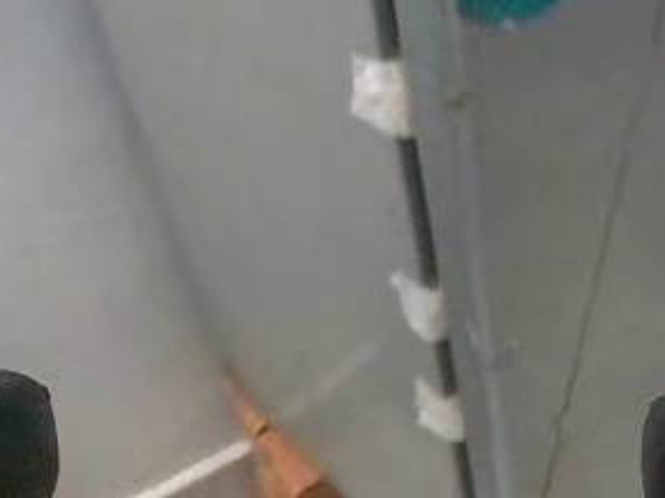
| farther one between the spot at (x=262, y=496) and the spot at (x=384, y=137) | spot at (x=262, y=496) |
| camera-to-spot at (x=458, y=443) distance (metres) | 0.536 |
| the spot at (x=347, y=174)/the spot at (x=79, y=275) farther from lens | spot at (x=79, y=275) |
